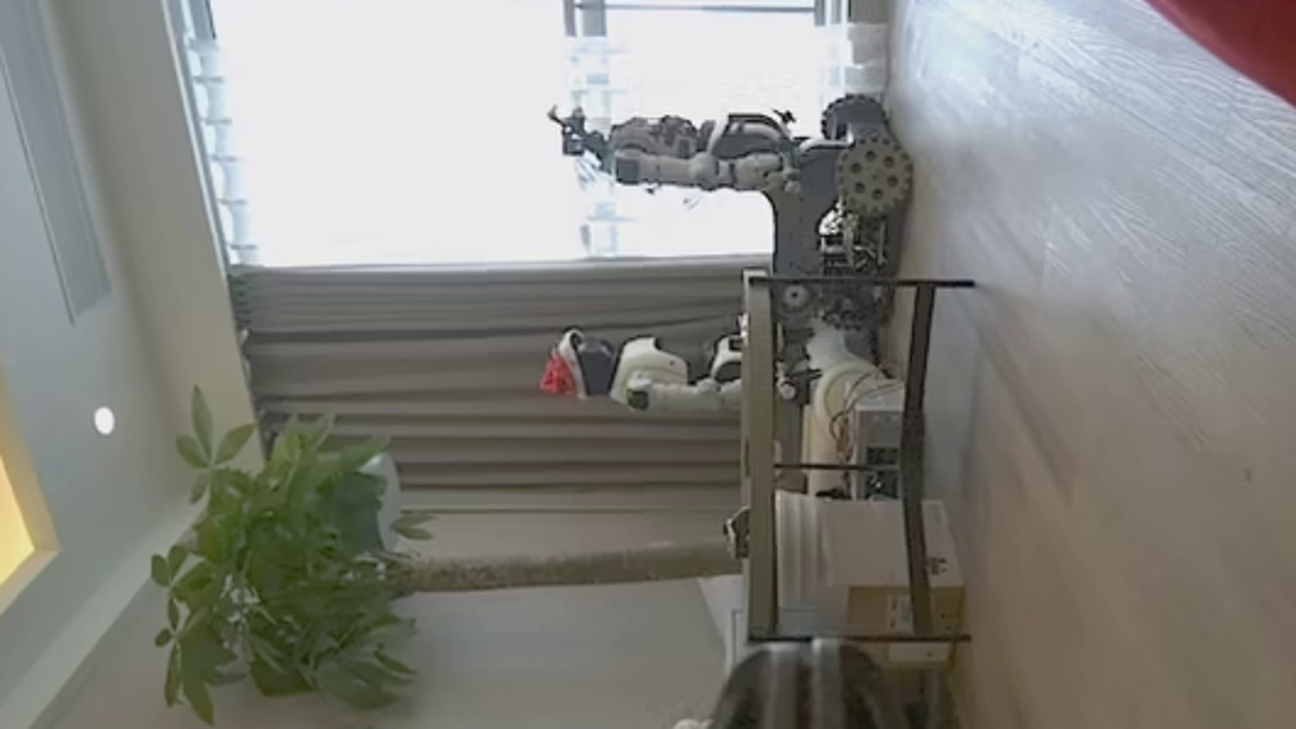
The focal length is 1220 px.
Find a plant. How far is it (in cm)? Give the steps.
Position in the image: (282, 576)
Edges: (151, 561), (383, 540)
Size in the image = sqrt((383 - 151)**2 + (561 - 540)**2) = 233 px
Actual size ~ 71.1 cm
Depth = focal length * actual size / size in the image = 1220 * 71.1 / 233 = 372.3 cm
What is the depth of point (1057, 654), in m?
1.93
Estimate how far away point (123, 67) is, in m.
3.77
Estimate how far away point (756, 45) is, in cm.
373.8
